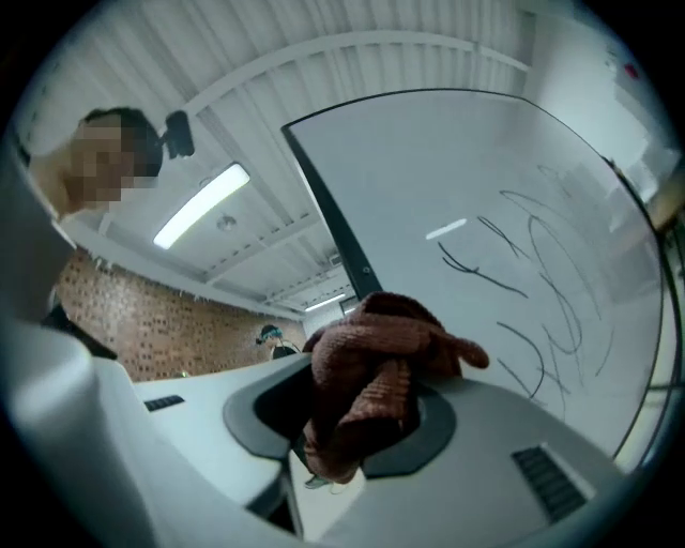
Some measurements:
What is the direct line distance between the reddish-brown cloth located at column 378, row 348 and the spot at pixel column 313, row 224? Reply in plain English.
Somewhere around 200 cm.
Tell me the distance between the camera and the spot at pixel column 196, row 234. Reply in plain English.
Approximately 154 cm.
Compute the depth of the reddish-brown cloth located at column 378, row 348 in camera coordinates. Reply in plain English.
Its depth is about 8 cm.
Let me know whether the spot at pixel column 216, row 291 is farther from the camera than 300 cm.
No.
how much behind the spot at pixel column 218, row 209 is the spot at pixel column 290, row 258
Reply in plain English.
About 125 cm.
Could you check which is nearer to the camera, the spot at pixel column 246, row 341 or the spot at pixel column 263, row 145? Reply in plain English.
It looks like the spot at pixel column 263, row 145 is nearer.
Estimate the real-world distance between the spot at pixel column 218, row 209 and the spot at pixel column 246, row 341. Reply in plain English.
Somewhere around 209 cm.
